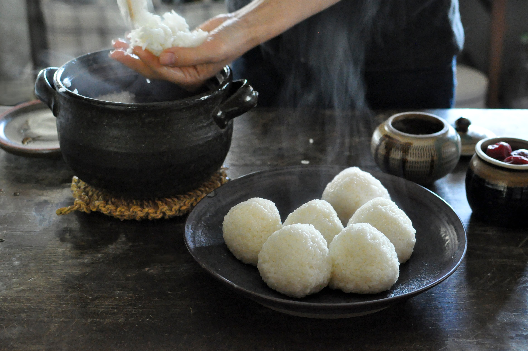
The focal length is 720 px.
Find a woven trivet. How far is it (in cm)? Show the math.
Pixel: (139, 206)
Edges: (57, 211), (228, 179)
Apparent span = sqrt((228 - 57)^2 + (211 - 179)^2) = 174 px
True span: about 21.0 cm
Distance = focal length * true span / apparent span = 720 * 21.0 / 174 = 86.9 cm
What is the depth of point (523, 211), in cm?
82.8
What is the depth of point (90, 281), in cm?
76.5
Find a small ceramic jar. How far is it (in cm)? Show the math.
Pixel: (416, 147)
Edges: (370, 142), (459, 151)
Apparent span = sqrt((459 - 370)^2 + (151 - 142)^2) = 89 px
True span: about 11.4 cm
Distance = focal length * true span / apparent span = 720 * 11.4 / 89 = 92.2 cm
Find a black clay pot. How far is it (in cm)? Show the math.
Pixel: (141, 126)
Edges: (36, 94), (229, 139)
Apparent span = sqrt((229 - 36)^2 + (139 - 94)^2) = 198 px
True span: about 22.6 cm
Distance = focal length * true span / apparent span = 720 * 22.6 / 198 = 82.2 cm
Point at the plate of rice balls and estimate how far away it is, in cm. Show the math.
Pixel: (326, 239)
Edges: (185, 233), (466, 243)
Apparent span = sqrt((466 - 185)^2 + (243 - 233)^2) = 281 px
True span: about 29.5 cm
Distance = focal length * true span / apparent span = 720 * 29.5 / 281 = 75.6 cm
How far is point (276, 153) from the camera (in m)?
1.03
